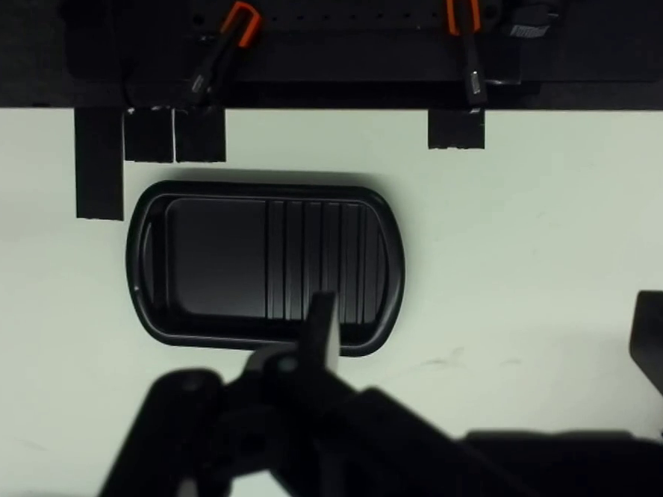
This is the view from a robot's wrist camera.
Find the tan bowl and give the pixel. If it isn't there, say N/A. N/A
Checking: how far is the black ridged tray @ column 215, row 257 from my camera right now? I need it in inches. Reply in plain English. If it isn't there, say N/A. Approximately 21.1 in.
